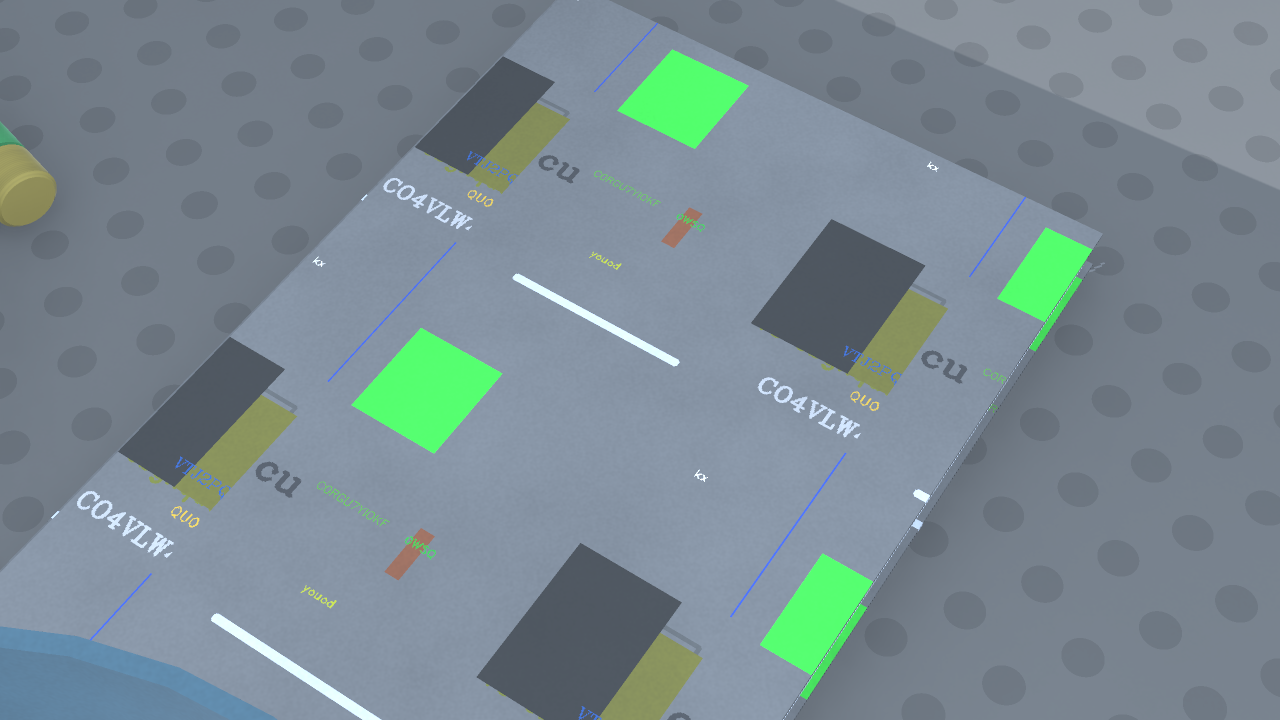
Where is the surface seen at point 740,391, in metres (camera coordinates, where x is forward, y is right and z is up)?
(0.365, 0.020, -0.006)

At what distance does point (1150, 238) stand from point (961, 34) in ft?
0.236

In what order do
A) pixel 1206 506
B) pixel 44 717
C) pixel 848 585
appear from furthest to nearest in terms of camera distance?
pixel 1206 506 → pixel 848 585 → pixel 44 717

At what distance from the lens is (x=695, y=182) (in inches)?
15.62

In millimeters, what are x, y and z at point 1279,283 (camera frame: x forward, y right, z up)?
(396, 139, 17)

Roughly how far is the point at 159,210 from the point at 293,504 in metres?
0.092

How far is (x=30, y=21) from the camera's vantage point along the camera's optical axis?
17.31 inches

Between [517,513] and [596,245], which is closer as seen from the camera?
[517,513]

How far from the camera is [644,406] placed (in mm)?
363

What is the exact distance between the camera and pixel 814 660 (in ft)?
1.088

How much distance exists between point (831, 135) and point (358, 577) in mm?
146

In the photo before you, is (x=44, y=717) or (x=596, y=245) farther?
(x=596, y=245)

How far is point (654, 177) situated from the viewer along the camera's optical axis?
397 millimetres

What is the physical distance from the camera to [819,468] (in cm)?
35.5

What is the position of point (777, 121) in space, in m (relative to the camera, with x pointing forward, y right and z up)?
(0.407, 0.031, 0.053)

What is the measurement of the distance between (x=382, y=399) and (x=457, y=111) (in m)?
0.078

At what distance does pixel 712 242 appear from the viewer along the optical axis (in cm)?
38.7

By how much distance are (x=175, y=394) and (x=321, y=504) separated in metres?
0.040

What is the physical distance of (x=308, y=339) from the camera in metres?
0.372

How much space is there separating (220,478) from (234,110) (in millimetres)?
108

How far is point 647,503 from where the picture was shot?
1.149ft

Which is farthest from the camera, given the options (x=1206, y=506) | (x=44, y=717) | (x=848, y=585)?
(x=1206, y=506)
